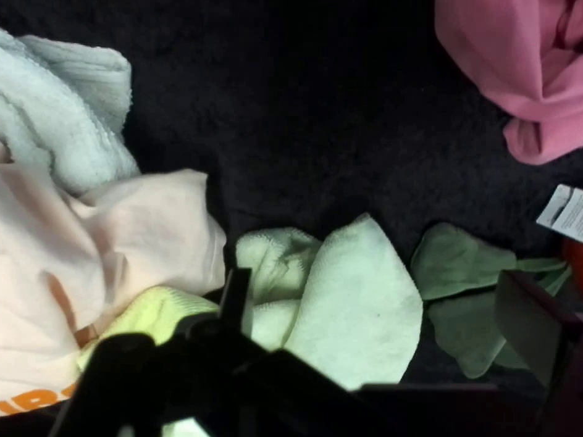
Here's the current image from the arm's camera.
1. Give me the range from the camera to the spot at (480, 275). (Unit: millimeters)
355
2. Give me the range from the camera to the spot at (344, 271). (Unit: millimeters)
295
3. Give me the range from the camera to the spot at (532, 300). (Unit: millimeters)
136
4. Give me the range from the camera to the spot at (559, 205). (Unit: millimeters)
337
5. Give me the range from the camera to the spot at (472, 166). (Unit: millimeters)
331
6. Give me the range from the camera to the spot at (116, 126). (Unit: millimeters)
283
